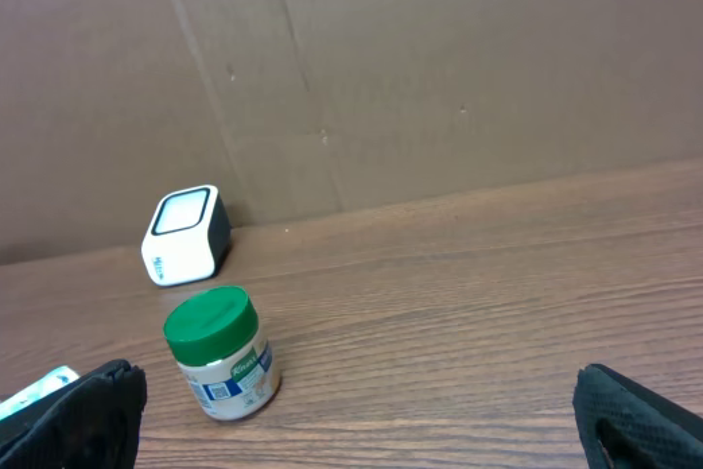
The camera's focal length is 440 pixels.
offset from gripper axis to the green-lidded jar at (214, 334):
left by 11 cm and down by 12 cm
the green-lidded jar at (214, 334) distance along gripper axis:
17 cm
